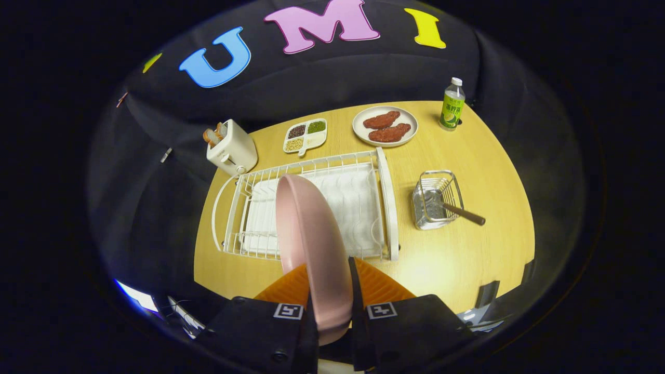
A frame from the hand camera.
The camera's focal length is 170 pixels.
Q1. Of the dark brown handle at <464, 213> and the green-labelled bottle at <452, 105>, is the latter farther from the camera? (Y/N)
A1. Y.

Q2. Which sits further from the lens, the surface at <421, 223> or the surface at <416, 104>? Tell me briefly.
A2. That would be the surface at <416, 104>.

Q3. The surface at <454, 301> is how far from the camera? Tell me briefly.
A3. The surface at <454, 301> sits about 21.6 centimeters away.

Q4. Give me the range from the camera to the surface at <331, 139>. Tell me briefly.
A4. Around 51.6 centimeters.

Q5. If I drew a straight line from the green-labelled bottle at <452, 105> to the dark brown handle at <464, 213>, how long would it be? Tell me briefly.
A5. About 35.8 centimeters, straight-line.

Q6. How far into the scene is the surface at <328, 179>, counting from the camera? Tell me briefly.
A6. Maybe 43.0 centimeters.

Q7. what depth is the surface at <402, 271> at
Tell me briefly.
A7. That's 28.8 centimeters.

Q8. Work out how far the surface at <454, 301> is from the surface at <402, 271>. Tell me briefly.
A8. That's roughly 15.5 centimeters.

